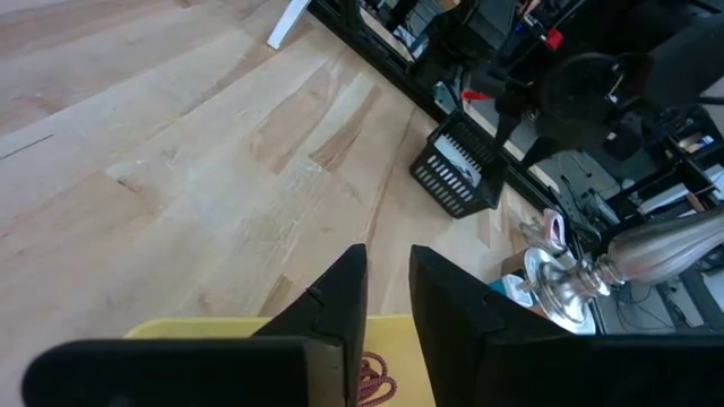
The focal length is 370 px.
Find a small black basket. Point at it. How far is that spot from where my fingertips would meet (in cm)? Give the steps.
Where the fingertips would meet: pixel (396, 264), depth ≈ 10.9 cm
Small black basket: pixel (458, 169), depth ≈ 42.4 cm
Forward = object depth - fingertip depth = 42.4 - 10.9 = 31.5 cm
Right of the fingertips ≈ 10.2 cm
Down from the fingertips ≈ -5.7 cm
Distance = √(forward² + right² + down²) = √(31.5² + 10.2² + (-5.7)²) = 33.6 cm
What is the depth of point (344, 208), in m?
0.349
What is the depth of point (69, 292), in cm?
18.6
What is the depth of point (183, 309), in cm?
21.5
